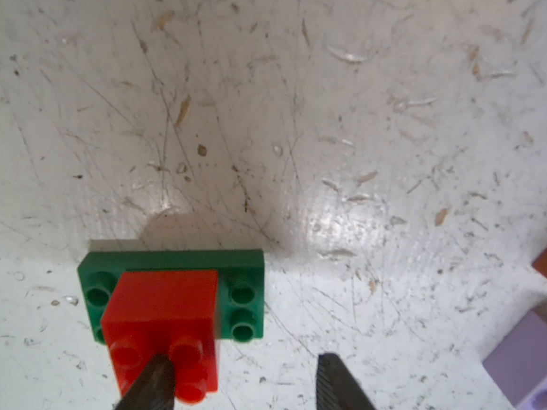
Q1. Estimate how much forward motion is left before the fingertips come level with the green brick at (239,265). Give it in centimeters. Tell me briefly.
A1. Still 2 centimetres.

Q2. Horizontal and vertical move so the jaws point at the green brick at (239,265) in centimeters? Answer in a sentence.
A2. Correction is 0 centimetres left and 2 centimetres up.

